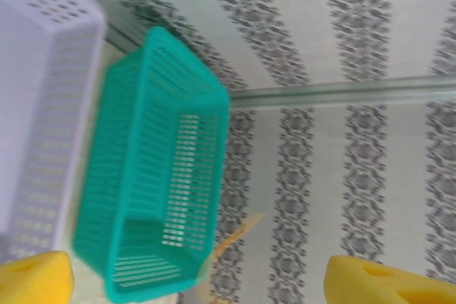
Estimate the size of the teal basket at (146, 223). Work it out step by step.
Physical span ≈ 35.3 cm
Opposite edges: (133, 300), (181, 43)
Span in the image = √((181 − 133)² + (300 − 43)²) = 261 px
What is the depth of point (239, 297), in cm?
68.7
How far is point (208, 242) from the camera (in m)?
0.571
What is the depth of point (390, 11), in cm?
41.2
